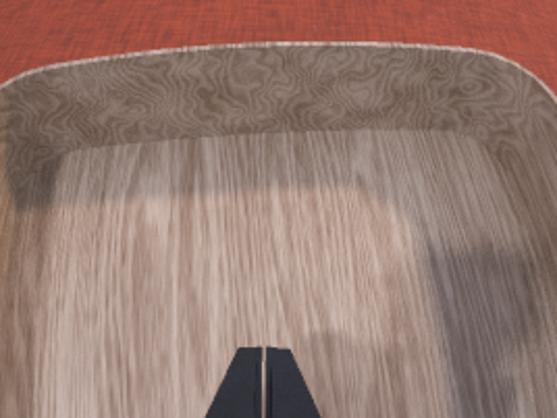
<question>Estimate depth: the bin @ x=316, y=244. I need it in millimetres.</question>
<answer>approximately 170 millimetres</answer>
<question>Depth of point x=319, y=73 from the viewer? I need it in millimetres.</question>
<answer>approximately 169 millimetres</answer>
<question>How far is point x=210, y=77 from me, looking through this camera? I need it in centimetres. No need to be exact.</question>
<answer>approximately 17 centimetres</answer>
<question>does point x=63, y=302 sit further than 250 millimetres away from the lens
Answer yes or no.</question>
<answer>no</answer>
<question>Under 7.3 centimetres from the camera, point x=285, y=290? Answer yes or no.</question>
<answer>no</answer>
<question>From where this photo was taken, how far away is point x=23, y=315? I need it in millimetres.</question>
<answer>approximately 150 millimetres</answer>
